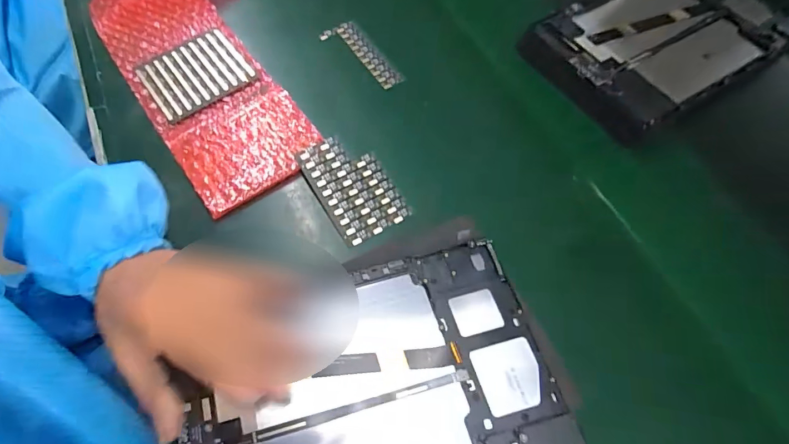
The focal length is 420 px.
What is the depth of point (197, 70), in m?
0.421
